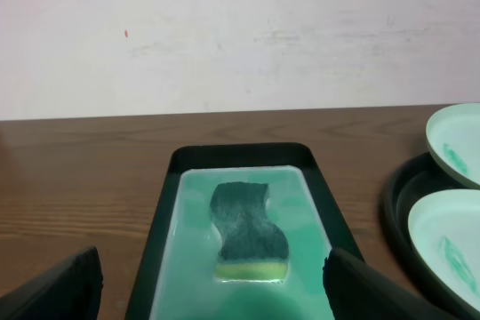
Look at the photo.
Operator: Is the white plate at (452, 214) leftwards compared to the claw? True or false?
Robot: False.
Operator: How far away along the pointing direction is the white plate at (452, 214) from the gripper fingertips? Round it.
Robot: 18cm.
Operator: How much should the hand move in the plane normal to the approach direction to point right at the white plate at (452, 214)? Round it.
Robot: Right by 26cm, down by 12cm.
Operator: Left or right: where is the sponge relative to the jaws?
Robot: Right.
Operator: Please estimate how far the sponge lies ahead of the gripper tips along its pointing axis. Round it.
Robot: 15cm.
